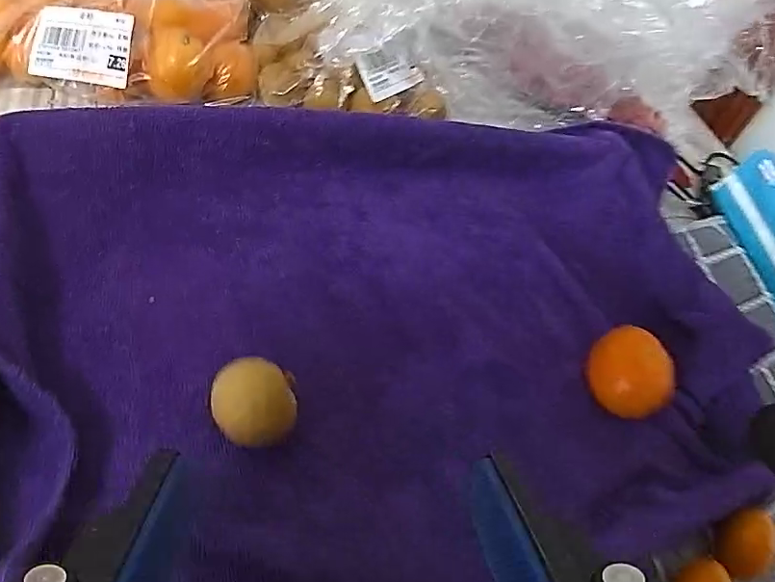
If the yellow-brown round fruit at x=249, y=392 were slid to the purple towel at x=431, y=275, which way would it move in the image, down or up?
Up.
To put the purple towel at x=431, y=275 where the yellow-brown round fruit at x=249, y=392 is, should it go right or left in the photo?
Left.
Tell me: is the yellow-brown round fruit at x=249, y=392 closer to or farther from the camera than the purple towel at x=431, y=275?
Closer.
